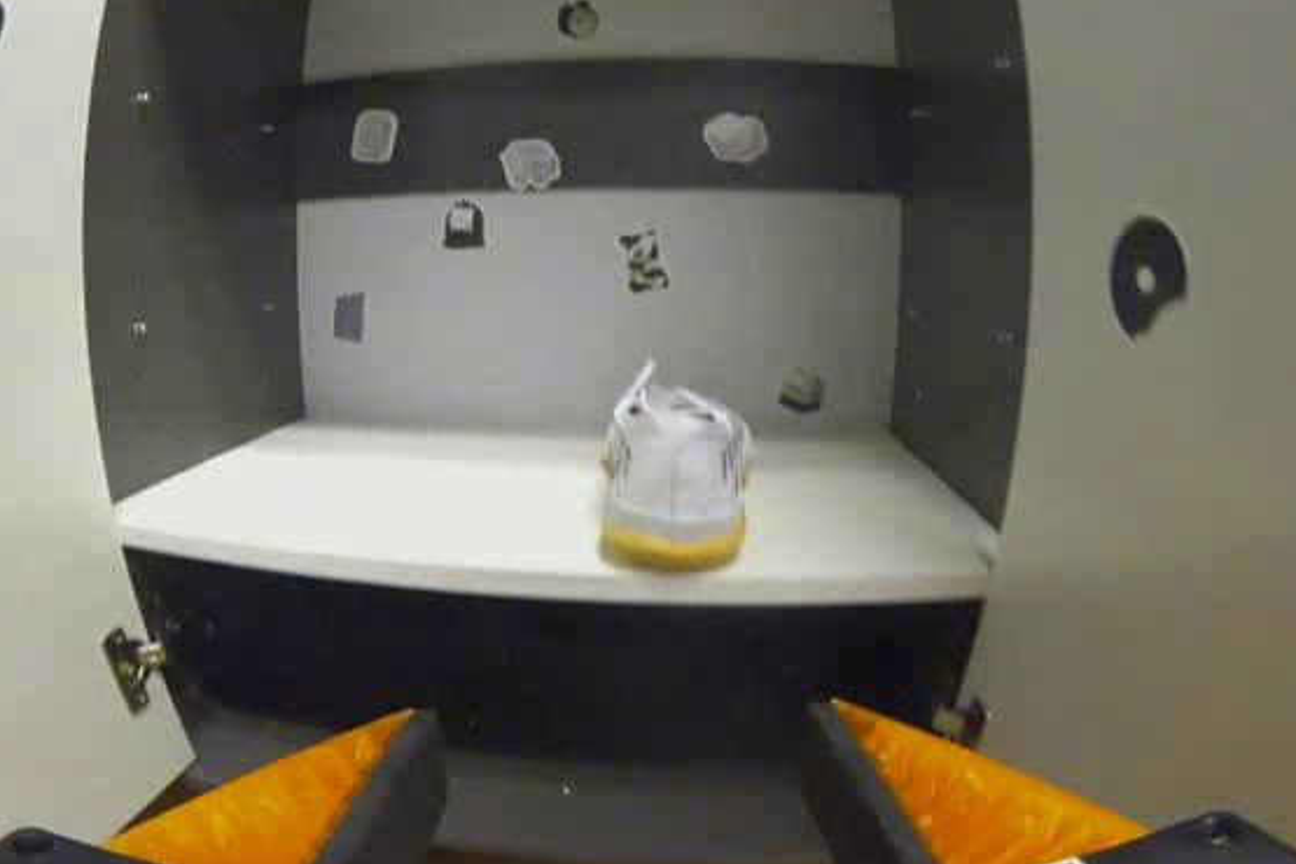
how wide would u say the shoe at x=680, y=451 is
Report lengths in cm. The shoe at x=680, y=451: about 6.6cm.
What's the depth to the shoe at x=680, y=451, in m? Depth: 0.337m.
